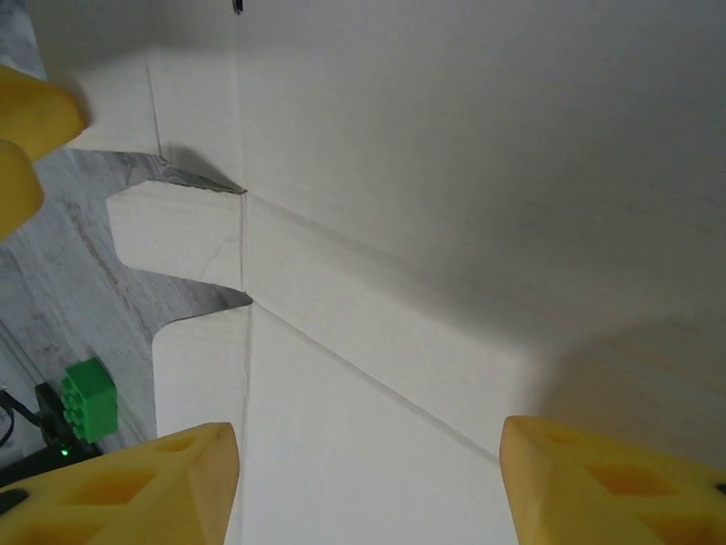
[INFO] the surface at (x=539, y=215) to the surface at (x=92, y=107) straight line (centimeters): 16
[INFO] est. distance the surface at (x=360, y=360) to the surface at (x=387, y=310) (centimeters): 2
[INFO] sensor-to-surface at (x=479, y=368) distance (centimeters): 11
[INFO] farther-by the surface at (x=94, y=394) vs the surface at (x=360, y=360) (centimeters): 16
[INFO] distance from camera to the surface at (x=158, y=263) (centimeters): 16
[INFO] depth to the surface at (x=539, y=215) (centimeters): 9
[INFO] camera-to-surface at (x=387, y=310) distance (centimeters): 12
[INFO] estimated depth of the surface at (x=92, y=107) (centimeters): 16
